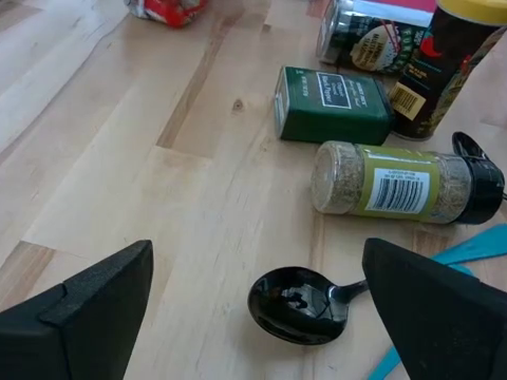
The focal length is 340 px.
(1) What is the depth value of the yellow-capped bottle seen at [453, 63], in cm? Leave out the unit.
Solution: 23.0
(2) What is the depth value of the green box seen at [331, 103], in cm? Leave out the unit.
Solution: 24.7
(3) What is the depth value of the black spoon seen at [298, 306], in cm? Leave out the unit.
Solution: 15.8
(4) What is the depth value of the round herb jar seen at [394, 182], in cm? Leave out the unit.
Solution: 19.4
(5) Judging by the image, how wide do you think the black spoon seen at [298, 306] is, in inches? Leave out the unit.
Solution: 1.5
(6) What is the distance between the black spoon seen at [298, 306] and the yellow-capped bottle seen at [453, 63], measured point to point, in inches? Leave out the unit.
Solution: 7.8
